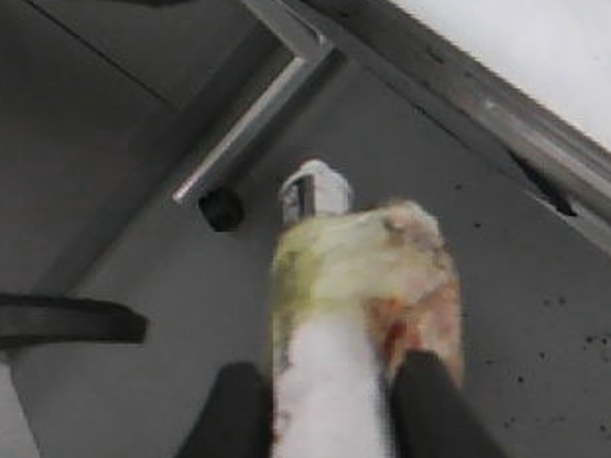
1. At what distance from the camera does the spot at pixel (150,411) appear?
About 1.38m
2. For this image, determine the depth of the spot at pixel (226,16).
About 1.32m
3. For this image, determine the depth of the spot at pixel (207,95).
About 1.41m
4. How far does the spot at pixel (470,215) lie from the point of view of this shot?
About 1.23m
